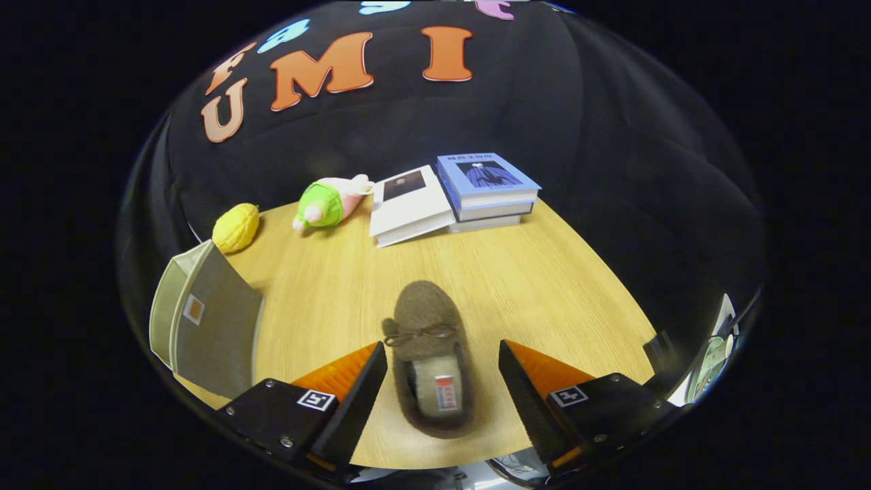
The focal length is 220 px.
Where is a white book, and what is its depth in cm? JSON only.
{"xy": [410, 204], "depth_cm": 43.6}
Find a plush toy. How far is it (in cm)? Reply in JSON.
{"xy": [330, 202], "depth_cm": 41.5}
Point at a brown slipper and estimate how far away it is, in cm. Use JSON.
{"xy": [430, 357], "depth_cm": 19.2}
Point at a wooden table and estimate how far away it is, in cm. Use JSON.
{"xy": [544, 286], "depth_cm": 32.1}
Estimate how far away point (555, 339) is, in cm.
25.0
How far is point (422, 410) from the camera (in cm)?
16.2
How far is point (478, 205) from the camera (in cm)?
39.0
